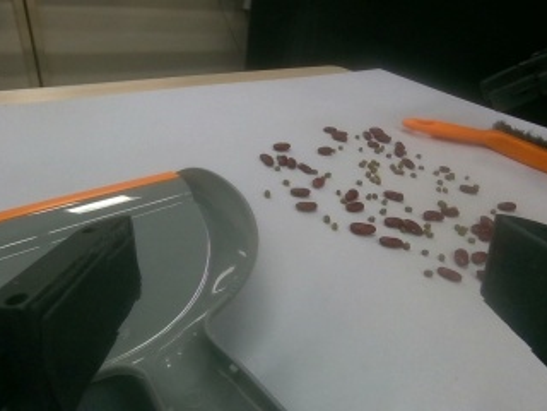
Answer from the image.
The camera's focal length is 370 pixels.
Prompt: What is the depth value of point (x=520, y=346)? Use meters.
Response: Somewhere near 0.192 m.

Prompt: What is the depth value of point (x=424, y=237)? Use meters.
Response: Somewhere near 0.262 m.

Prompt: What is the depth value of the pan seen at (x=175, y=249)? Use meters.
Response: Somewhere near 0.213 m.

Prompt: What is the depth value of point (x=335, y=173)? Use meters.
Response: Somewhere near 0.322 m.

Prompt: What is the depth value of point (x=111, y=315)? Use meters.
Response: Somewhere near 0.077 m.

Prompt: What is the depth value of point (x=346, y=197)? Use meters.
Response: Somewhere near 0.287 m.

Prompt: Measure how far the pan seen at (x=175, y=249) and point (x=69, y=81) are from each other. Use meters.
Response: Around 1.437 m, point to point.

